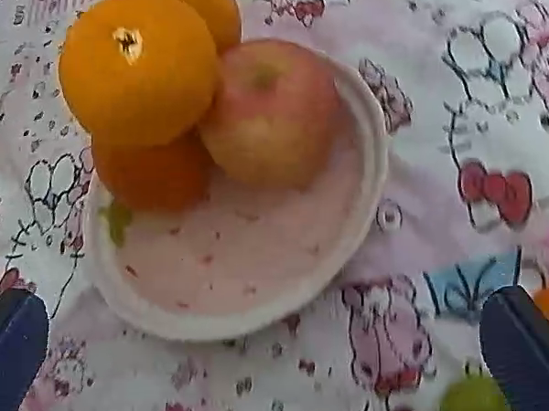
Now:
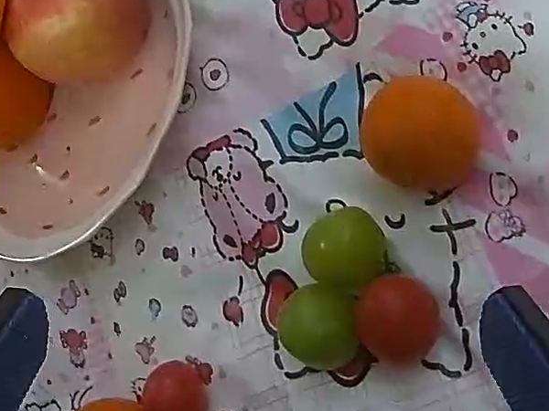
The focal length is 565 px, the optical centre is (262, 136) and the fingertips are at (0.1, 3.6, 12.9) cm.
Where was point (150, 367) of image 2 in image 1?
out of view
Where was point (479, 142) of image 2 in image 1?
out of view
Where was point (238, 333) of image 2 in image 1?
out of view
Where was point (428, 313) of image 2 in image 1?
out of view
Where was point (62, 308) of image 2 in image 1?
[175, 382]
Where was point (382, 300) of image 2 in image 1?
out of view
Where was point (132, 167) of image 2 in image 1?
[289, 279]
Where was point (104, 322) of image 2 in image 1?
[216, 407]
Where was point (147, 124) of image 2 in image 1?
[312, 243]
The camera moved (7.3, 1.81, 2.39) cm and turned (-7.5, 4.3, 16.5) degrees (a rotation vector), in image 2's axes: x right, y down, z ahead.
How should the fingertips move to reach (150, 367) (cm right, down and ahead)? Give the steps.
Match in image 1: out of view, so can't triangulate
Estimated depth: about 25.2 cm
Right of the camera: about -5.4 cm
Down from the camera: about 11.1 cm
Offset = (right, down, depth) - fingertips = (-5.4, 11.1, 25.2) - (0.1, 3.6, 12.9) = (-5.5, 7.5, 12.3) cm
Would closing now pinch that exact spot? no
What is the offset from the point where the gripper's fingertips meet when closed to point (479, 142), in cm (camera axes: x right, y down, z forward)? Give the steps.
Match in image 1: out of view, so can't triangulate
Estimated depth: about 19.0 cm
Right of the camera: about 7.7 cm
Down from the camera: about 0.2 cm
Offset = (right, down, depth) - fingertips = (7.7, 0.2, 19.0) - (0.1, 3.6, 12.9) = (7.6, -3.4, 6.1) cm
Would closing now pinch that exact spot? no
